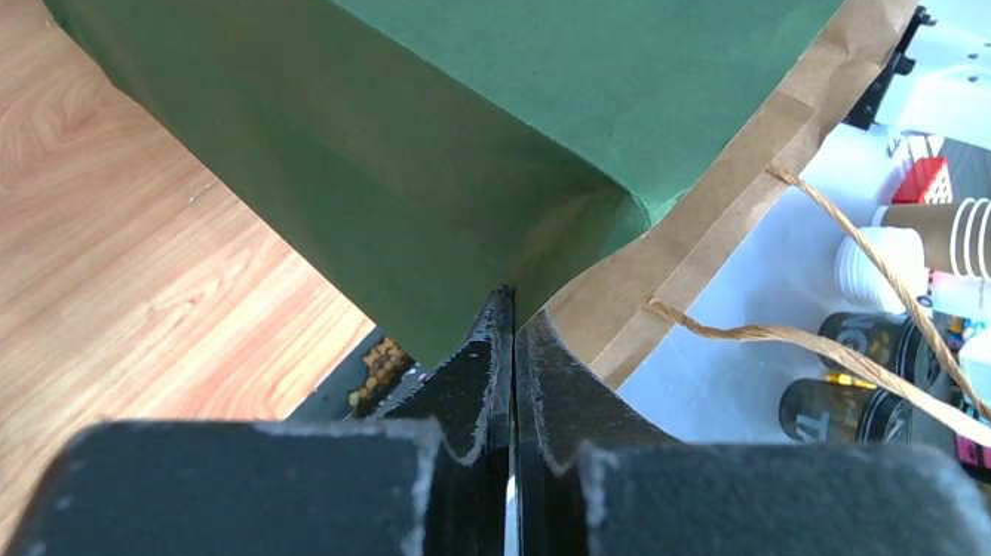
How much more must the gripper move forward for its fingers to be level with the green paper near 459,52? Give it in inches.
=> 0.7
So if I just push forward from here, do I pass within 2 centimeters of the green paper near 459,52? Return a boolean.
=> False
